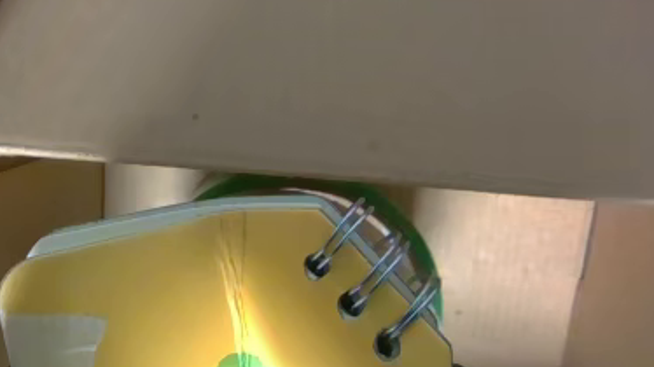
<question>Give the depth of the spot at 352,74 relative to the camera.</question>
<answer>Somewhere near 5.1 inches.</answer>
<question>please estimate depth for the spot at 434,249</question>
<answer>8.6 inches, roughly.</answer>
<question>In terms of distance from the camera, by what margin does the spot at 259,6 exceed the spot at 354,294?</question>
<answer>Roughly 1.9 inches farther from the camera.</answer>
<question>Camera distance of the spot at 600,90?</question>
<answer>The depth is 5.3 inches.</answer>
